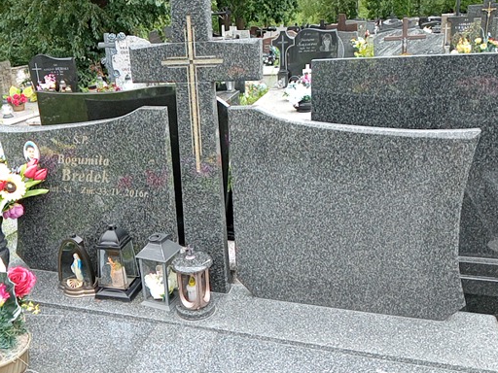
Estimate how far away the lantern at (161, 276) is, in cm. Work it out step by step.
Opposite edges: (162, 233), (152, 307)
Real size ≈ 29.0 cm
Size in pixels = √((162 - 152)² + (307 - 233)²) = 75 px
Focal length ≈ 500 px
Distance = focal length · real size / size in pixels = 500 · 29.0 / 75 = 193.3 cm
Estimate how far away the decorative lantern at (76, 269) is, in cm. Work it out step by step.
Opposite edges: (68, 237), (81, 296)
Real size ≈ 24.7 cm
Size in pixels = √((81 - 68)² + (296 - 237)²) = 60 px
Distance = focal length · real size / size in pixels = 500 · 24.7 / 60 = 205.8 cm
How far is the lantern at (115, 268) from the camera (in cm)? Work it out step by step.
Opposite edges: (119, 226), (118, 300)
Real size ≈ 29.5 cm
Size in pixels = √((119 - 118)² + (300 - 226)²) = 74 px
Distance = focal length · real size / size in pixels = 500 · 29.5 / 74 = 199.3 cm
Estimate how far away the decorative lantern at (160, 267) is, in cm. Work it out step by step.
Opposite edges: (161, 233), (152, 307)
Real size ≈ 29.1 cm
Size in pixels = √((161 - 152)² + (307 - 233)²) = 75 px
Distance = focal length · real size / size in pixels = 500 · 29.1 / 75 = 194.0 cm
